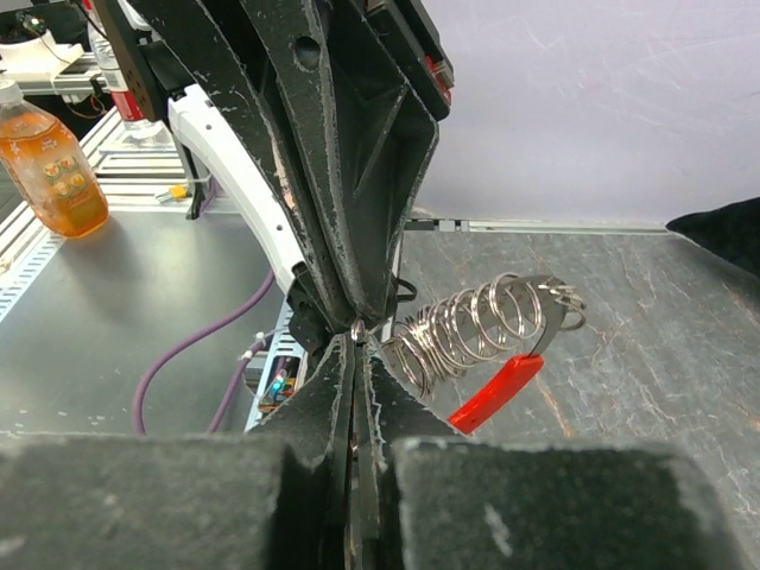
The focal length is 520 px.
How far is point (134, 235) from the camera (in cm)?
70.5
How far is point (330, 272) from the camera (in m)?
0.161
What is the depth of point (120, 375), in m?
0.536
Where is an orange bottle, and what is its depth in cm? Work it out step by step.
Location: (36, 145)
Edge pixels: (10, 177), (75, 137)
Apparent size = √((75 − 10)² + (177 − 137)²) = 76 px
Actual size ≈ 9.2 cm
Distance = focal length × actual size / apparent size = 520 × 9.2 / 76 = 62.9 cm
